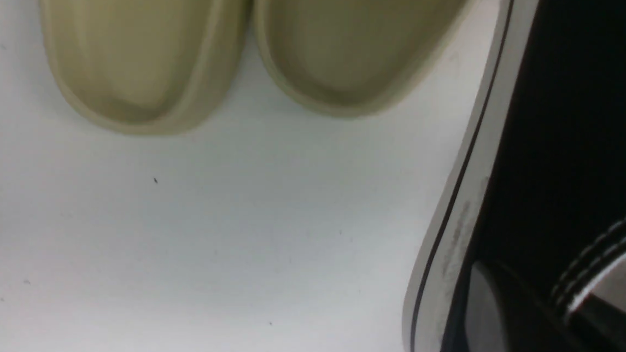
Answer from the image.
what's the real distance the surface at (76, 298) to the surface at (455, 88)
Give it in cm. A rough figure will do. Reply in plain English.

That's roughly 23 cm.

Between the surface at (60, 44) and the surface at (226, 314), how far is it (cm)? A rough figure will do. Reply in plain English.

Best guess: 16 cm.

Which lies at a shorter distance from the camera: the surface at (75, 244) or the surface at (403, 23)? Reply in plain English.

The surface at (403, 23) is closer.

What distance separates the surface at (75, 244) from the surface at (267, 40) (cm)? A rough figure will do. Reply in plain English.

About 16 cm, straight-line.

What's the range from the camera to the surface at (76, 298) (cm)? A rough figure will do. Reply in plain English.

The surface at (76, 298) sits about 28 cm away.

